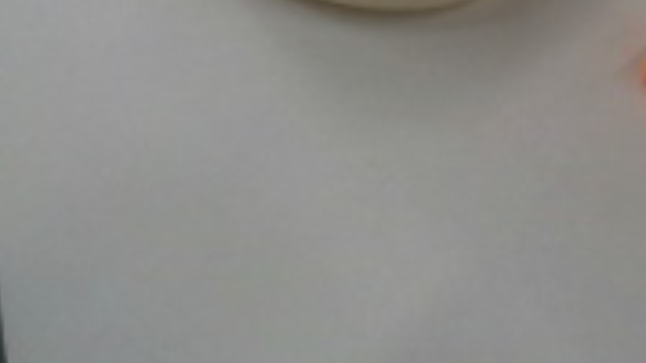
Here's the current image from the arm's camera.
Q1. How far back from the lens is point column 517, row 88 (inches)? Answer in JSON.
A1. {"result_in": 8}

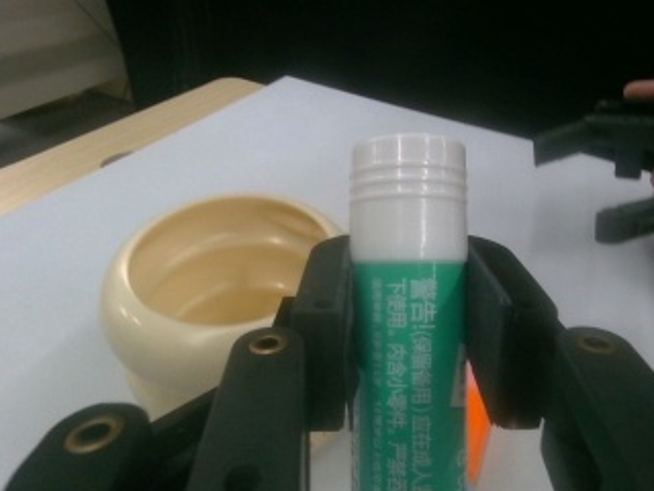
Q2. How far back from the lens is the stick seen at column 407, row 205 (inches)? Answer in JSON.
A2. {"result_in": 3}

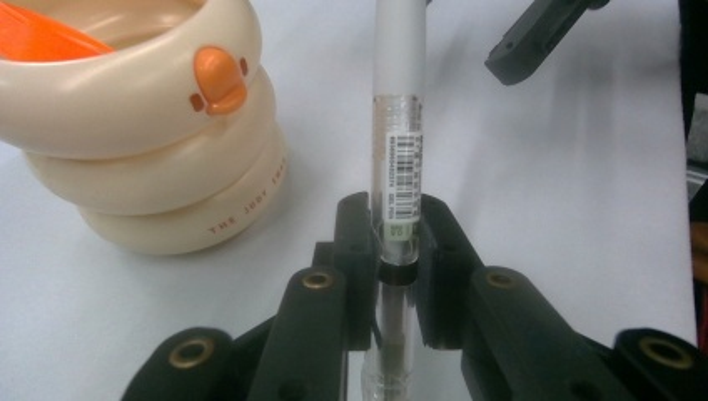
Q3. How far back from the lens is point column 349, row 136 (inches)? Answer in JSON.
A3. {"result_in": 9}

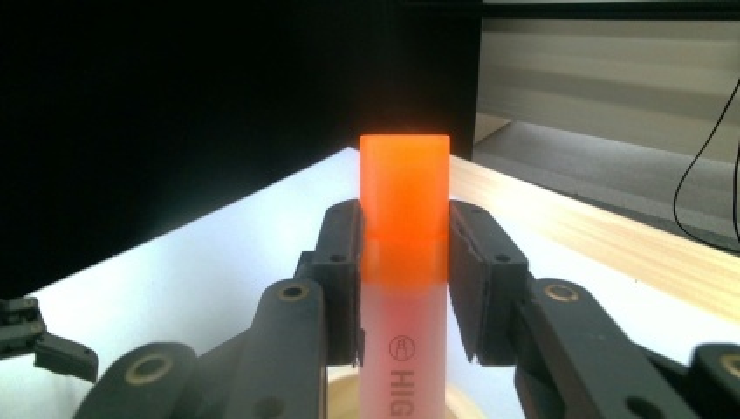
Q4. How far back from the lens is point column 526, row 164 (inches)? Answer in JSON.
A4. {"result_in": 65}

